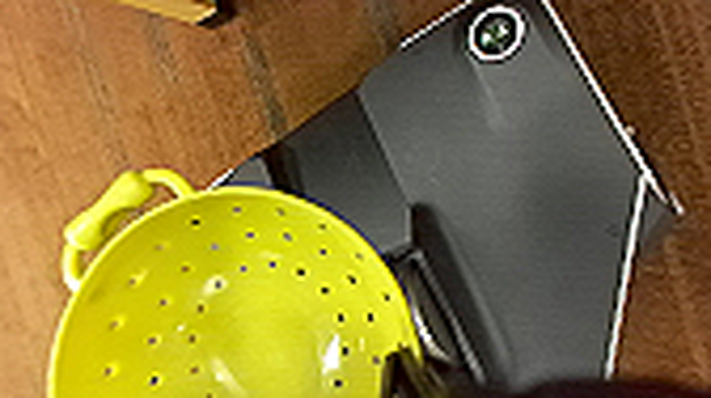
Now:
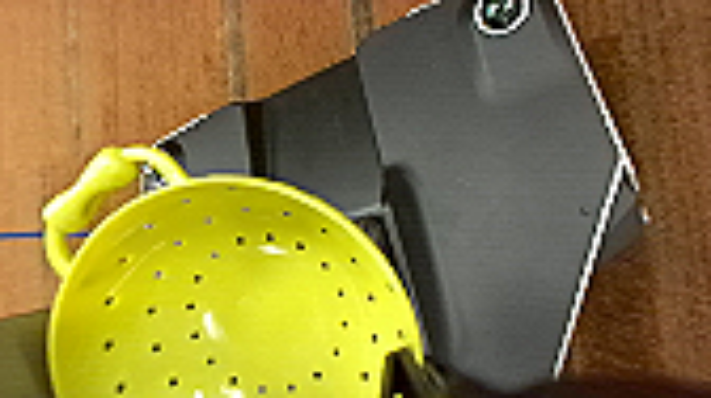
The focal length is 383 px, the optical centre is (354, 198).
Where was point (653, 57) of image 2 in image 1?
out of view
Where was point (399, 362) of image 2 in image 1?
on the gripper
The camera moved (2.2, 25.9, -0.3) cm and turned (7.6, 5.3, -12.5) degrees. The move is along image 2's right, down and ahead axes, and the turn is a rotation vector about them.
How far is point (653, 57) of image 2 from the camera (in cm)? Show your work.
In image 1: out of view, so can't triangulate
Estimated depth ≈ 58.0 cm
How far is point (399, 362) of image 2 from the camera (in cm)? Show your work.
In image 1: it moves with the camera, so can't triangulate
Estimated depth ≈ 11.0 cm
